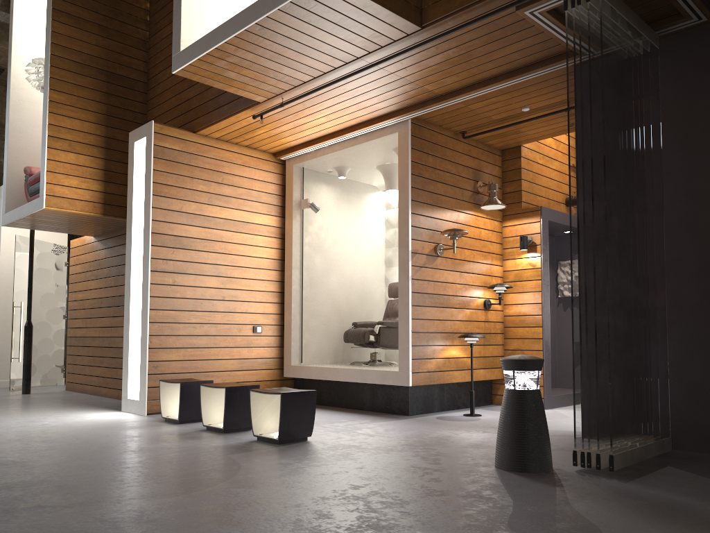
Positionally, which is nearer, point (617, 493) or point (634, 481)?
point (617, 493)

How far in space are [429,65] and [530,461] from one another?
10.8 ft

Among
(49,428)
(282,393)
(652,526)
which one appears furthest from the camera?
(49,428)

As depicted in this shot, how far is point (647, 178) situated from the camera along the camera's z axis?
13.7 feet

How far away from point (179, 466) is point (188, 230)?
11.4 ft

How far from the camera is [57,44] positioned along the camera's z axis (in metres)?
7.00

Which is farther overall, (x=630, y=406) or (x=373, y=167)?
(x=373, y=167)

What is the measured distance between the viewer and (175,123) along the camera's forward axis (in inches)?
281

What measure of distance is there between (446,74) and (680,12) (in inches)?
71.5

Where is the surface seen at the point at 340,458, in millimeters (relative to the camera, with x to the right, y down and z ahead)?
(-99, 1072, 4091)

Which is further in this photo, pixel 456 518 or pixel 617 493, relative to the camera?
pixel 617 493

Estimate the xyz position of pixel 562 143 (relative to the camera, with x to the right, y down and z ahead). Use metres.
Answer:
(2.72, -2.01, 8.04)

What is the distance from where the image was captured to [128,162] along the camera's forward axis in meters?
6.85

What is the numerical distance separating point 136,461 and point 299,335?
12.1ft

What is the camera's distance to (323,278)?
7830mm

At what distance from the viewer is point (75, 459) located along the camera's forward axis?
4.02 metres

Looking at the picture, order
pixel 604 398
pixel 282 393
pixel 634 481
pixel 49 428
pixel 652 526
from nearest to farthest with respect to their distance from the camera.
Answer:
1. pixel 652 526
2. pixel 634 481
3. pixel 604 398
4. pixel 282 393
5. pixel 49 428

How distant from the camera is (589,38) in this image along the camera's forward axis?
150 inches

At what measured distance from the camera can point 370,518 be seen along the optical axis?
8.99ft

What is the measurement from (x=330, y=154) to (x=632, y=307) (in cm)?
418

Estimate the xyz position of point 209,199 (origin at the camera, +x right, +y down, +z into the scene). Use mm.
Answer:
(-1644, -1100, 6918)

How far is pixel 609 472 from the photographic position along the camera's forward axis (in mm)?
3690

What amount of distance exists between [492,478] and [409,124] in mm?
3912
